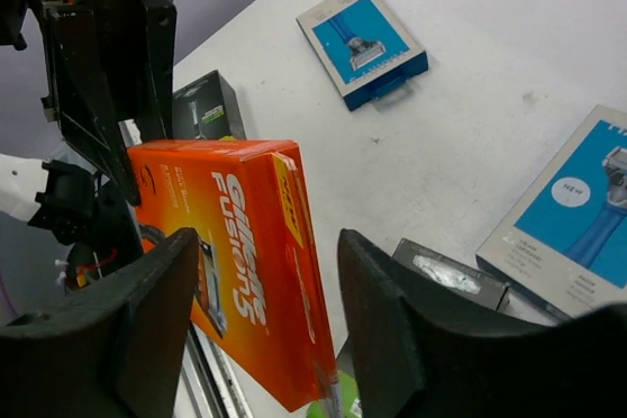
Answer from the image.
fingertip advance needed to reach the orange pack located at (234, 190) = 1.5 cm
